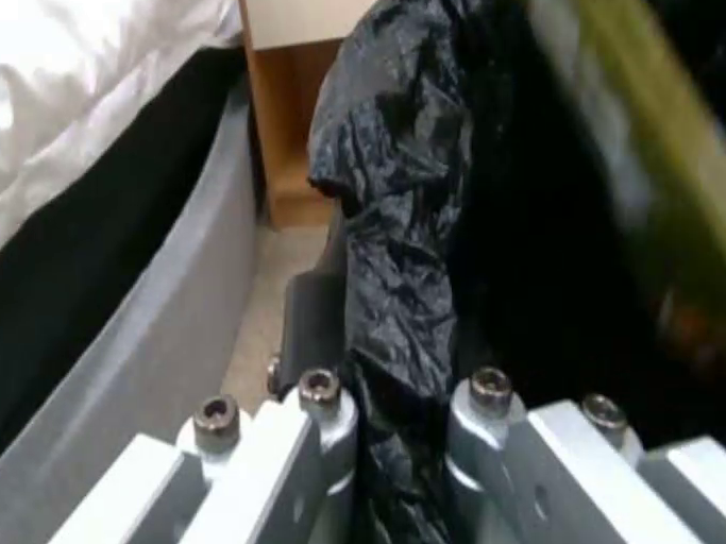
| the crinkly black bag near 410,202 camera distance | 11.6 centimeters |
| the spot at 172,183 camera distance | 70.3 centimeters |
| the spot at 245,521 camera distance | 7.1 centimeters |
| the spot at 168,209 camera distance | 68.6 centimeters |
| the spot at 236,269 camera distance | 81.7 centimeters |
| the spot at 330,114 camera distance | 12.5 centimeters |
